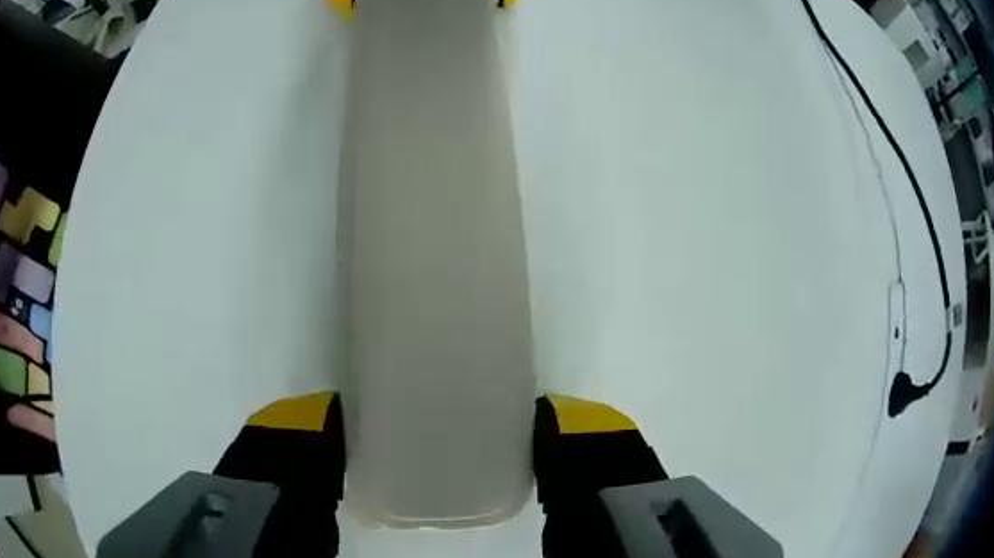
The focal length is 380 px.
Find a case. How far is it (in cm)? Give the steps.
Position in the image: (430, 214)
Opposite edges: (341, 230), (523, 230)
Size in pixels = 523 − 341 = 182 px
True size ≈ 5.1 cm
Distance = focal length × true size / size in pixels = 380 × 5.1 / 182 = 10.6 cm
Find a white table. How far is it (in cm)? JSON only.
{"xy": [680, 193], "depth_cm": 13.8}
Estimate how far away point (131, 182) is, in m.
0.143
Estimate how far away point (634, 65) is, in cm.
15.4
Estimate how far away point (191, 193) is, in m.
0.141
